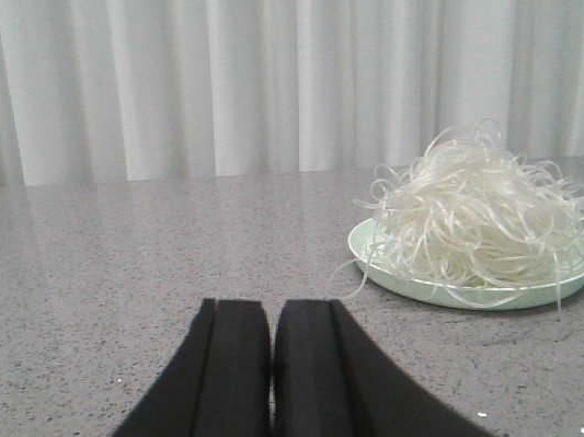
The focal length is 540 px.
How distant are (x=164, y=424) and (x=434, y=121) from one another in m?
0.805

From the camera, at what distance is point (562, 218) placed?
373 mm

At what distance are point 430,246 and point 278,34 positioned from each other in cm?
49.0

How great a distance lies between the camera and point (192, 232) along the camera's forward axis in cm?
54.9

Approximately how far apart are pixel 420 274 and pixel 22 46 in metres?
0.641

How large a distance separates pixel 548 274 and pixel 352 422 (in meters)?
0.325

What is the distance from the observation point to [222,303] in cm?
11.1

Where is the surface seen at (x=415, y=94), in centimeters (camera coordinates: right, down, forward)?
(17.9, -17.9, 78.3)

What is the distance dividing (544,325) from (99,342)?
28.1cm

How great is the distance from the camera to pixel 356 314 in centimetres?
36.4

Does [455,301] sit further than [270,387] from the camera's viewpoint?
Yes

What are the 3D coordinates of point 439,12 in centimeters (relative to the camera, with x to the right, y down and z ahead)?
(20.8, -29.0, 76.6)

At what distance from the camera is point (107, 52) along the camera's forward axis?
2.439 feet

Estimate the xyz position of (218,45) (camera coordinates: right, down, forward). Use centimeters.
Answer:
(-10.1, -23.9, 73.8)

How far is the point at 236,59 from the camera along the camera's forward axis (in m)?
0.752

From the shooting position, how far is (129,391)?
29.2cm

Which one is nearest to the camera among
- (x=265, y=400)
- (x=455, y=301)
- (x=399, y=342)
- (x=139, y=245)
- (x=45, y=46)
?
(x=265, y=400)

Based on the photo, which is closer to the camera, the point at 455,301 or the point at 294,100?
the point at 455,301

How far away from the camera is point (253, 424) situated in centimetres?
7.7

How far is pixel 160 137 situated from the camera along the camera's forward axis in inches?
31.11

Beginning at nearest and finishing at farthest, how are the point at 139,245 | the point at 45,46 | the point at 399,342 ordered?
the point at 399,342 < the point at 139,245 < the point at 45,46

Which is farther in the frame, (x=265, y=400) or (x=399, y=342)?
(x=399, y=342)

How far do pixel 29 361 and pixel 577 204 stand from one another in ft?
1.245
